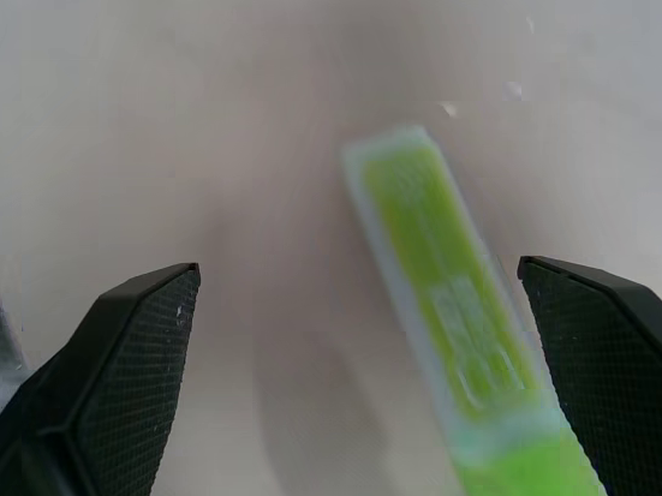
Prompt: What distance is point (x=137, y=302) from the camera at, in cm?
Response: 7.3 cm

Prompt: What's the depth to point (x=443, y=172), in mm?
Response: 131 mm

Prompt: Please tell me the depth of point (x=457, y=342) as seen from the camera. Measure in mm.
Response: 116 mm

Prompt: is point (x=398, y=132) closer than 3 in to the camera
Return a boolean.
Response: false

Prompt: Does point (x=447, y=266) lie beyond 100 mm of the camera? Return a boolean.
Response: true

